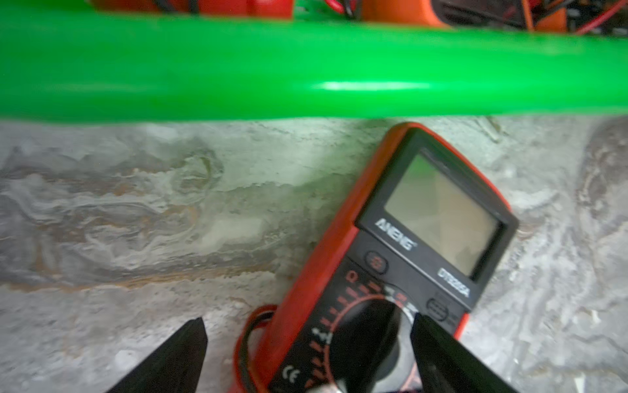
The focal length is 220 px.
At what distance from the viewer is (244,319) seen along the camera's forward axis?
0.125m

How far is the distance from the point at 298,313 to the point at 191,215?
0.076 m

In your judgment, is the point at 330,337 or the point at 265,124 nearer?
the point at 330,337

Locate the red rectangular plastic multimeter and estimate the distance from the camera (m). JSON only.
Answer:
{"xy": [424, 221], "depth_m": 0.110}

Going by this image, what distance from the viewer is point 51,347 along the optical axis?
0.109 meters

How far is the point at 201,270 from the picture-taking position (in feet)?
0.400

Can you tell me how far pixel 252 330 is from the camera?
4.43 inches

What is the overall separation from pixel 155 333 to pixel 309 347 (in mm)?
85

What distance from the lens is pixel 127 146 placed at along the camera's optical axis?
0.388ft

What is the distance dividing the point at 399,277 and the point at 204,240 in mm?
103

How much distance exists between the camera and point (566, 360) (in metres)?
0.161

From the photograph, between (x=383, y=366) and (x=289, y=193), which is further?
(x=289, y=193)

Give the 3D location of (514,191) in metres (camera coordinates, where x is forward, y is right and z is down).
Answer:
(0.159, 0.149, -0.006)

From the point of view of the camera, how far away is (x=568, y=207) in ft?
0.547

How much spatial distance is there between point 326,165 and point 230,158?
0.057 meters

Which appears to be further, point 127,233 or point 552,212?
point 552,212

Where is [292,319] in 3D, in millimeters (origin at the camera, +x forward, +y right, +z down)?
(96, -7, 48)

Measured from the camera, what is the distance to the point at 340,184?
0.137 m
